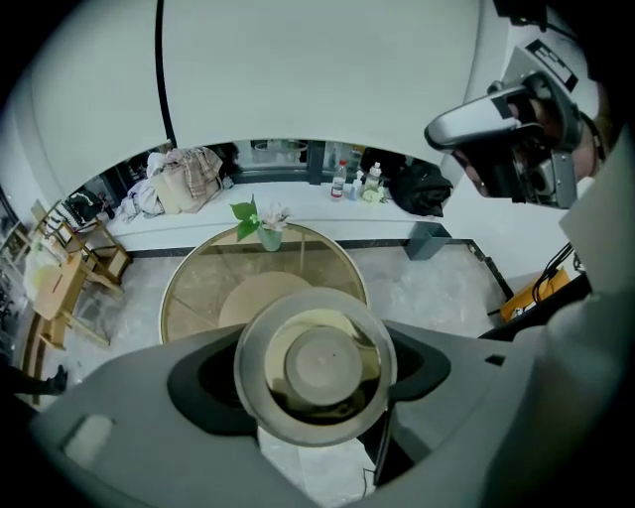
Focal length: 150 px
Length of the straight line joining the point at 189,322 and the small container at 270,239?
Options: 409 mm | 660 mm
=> 409 mm
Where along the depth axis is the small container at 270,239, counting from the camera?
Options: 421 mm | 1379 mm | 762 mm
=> 421 mm
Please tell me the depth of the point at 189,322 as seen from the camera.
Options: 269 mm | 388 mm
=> 388 mm
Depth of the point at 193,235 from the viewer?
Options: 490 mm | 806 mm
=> 806 mm
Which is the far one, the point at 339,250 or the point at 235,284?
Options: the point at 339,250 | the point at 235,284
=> the point at 235,284
